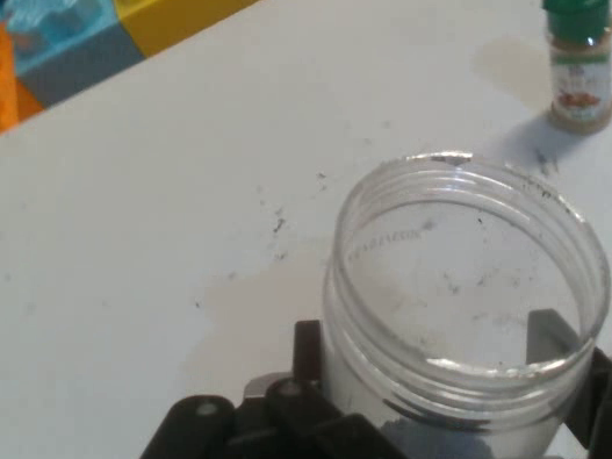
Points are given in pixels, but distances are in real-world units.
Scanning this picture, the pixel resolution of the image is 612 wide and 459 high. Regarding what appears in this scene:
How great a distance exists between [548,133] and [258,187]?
0.202 meters

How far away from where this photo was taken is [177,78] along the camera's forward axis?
0.619 meters

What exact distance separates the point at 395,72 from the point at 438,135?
3.01 inches

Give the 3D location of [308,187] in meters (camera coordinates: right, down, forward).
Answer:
(0.002, -0.030, 0.497)

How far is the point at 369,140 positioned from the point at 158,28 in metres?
0.498

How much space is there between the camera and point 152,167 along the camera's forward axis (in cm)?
56.1

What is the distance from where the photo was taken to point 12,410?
0.464 metres

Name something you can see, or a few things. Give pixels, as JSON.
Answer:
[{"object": "jar", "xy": [466, 302]}]

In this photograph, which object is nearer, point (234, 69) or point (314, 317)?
point (314, 317)

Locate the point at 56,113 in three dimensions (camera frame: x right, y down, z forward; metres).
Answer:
(-0.228, -0.106, 0.647)

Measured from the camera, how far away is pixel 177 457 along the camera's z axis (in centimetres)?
11.2

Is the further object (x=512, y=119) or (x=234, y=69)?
(x=234, y=69)

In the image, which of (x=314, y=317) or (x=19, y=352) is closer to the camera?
(x=314, y=317)

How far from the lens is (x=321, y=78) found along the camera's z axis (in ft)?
1.830

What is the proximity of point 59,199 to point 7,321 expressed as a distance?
0.365 feet

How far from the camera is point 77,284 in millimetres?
513

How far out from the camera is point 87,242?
0.535 m

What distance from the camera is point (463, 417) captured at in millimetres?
142
